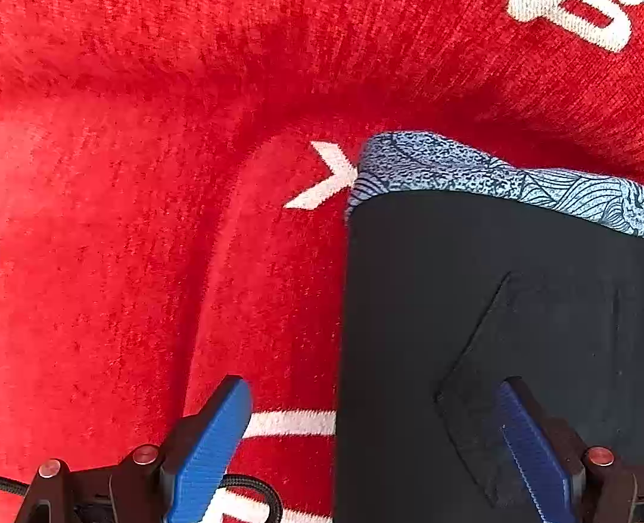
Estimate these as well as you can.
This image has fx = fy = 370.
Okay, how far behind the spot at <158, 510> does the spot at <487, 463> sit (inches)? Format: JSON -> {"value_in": 2.4}
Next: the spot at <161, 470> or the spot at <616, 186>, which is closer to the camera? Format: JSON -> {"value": "spot at <161, 470>"}
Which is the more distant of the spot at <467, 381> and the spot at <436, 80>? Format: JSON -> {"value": "spot at <436, 80>"}
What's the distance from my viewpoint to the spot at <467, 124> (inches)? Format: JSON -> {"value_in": 7.7}
